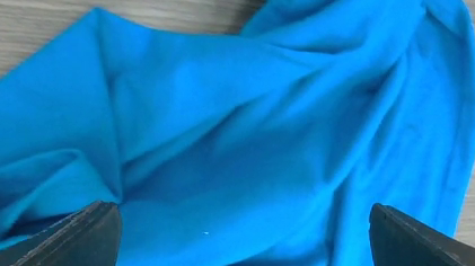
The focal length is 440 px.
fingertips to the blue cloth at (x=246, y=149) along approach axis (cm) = 6
